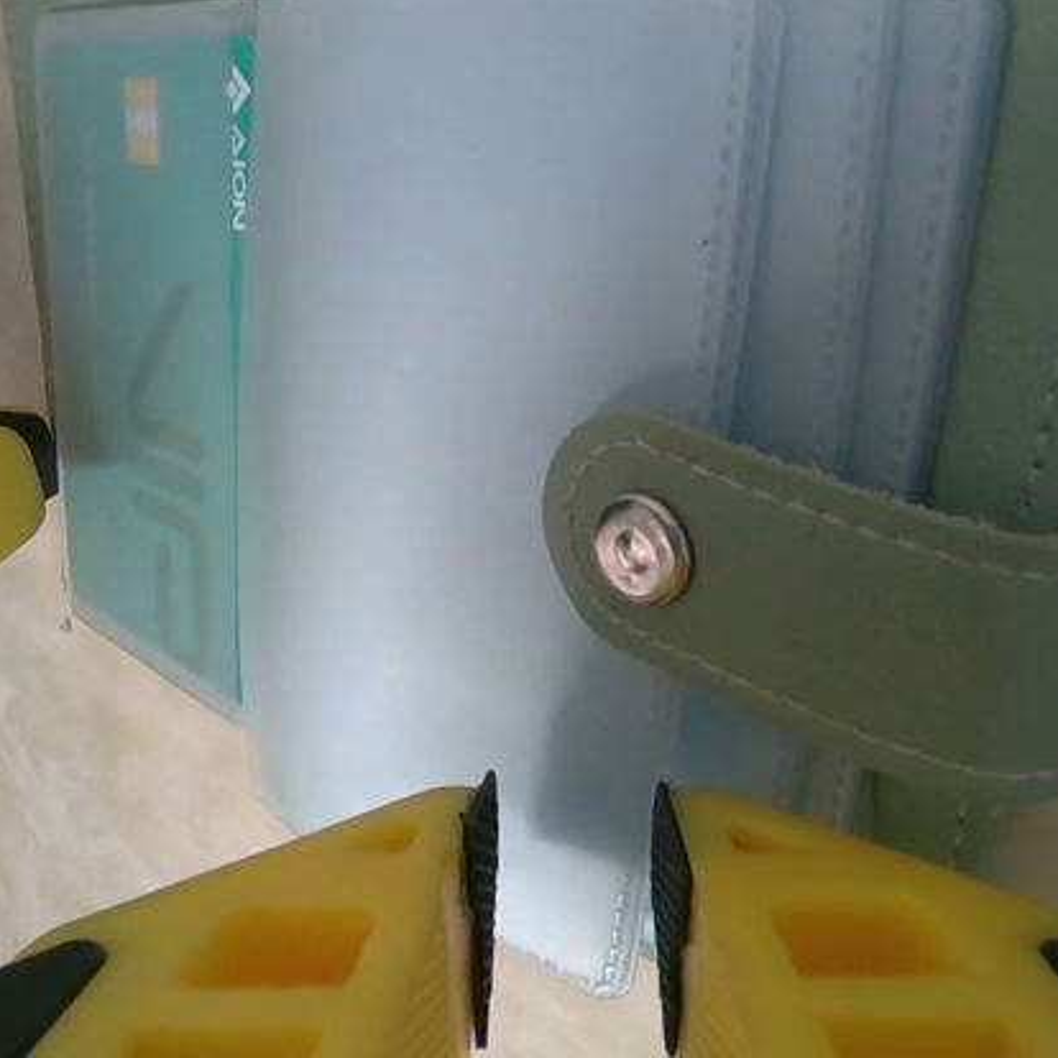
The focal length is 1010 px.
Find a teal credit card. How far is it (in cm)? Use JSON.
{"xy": [144, 85], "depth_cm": 12.7}
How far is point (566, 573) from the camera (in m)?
0.09
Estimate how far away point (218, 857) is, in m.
0.17
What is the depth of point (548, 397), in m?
0.09
